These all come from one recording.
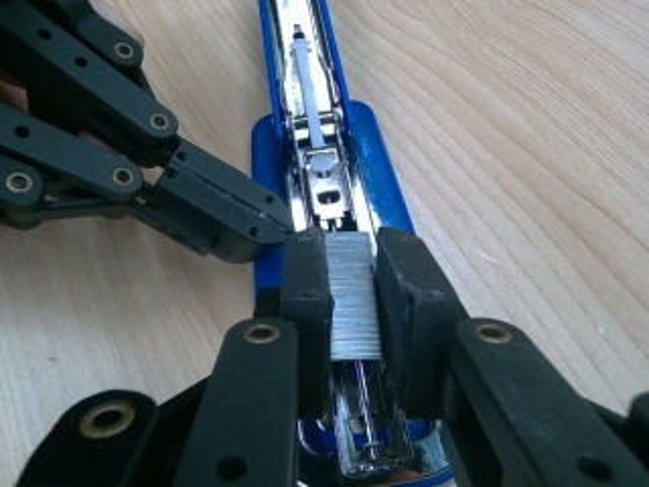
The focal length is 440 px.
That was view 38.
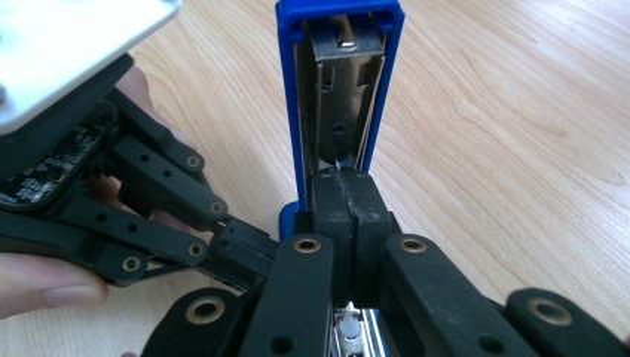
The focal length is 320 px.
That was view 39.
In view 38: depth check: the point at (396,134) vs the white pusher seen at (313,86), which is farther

the point at (396,134)

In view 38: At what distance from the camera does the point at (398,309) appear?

7.8cm

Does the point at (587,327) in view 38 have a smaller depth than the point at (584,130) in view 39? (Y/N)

Y

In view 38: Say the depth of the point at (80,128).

12.3cm

